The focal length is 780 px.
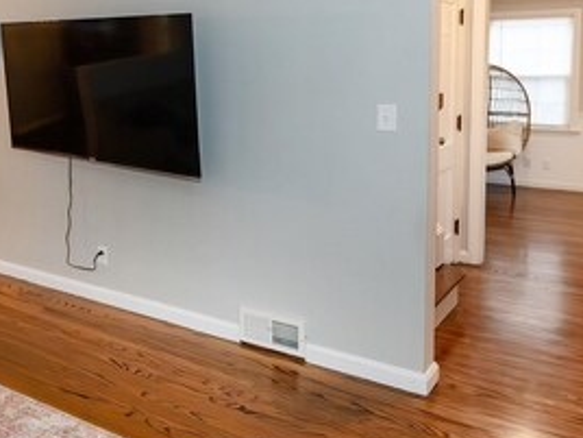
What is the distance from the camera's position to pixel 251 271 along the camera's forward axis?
13.2ft

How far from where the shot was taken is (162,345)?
4011mm

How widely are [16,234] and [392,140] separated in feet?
8.98

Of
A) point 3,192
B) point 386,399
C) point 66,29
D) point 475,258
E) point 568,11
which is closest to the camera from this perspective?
point 386,399

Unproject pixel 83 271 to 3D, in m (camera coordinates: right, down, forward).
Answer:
(-1.29, 0.32, 4.70)

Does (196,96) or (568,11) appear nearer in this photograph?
(196,96)

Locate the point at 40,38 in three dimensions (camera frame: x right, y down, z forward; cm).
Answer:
(-144, -105, 432)

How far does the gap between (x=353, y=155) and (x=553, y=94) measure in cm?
638

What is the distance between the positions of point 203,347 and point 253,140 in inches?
43.1

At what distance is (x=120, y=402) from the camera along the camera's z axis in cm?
329

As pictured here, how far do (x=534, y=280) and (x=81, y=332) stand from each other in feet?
10.3

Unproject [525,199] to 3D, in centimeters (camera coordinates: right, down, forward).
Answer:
(236, -20, 878)

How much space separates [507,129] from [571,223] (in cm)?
197

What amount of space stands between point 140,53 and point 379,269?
160 centimetres

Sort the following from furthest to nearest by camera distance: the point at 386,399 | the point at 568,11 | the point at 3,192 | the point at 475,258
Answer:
the point at 568,11, the point at 475,258, the point at 3,192, the point at 386,399

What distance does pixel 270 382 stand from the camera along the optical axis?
3.63m

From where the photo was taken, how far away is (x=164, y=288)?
4368 mm

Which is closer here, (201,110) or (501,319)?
(201,110)

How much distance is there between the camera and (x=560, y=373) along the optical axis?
3.99 m

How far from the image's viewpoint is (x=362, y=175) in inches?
143

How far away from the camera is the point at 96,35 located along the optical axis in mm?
4049

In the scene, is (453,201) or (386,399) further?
(453,201)

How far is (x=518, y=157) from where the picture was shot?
9.56 meters
